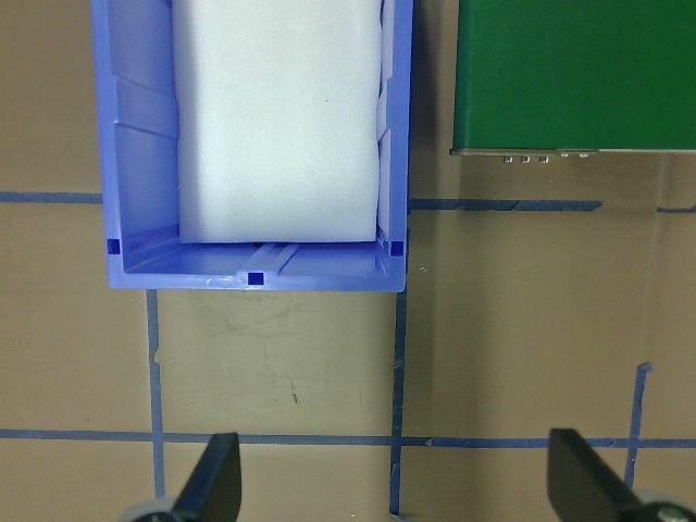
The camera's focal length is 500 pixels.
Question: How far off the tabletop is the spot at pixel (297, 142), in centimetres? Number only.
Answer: 3.3

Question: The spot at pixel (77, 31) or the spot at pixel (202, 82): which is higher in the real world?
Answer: spot at pixel (202, 82)

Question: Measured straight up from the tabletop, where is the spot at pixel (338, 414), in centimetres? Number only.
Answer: 0.0

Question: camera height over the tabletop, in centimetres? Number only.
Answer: 46.7

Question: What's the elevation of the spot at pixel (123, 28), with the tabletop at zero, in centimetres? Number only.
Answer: 11.5

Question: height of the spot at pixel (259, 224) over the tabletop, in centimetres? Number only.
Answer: 3.6

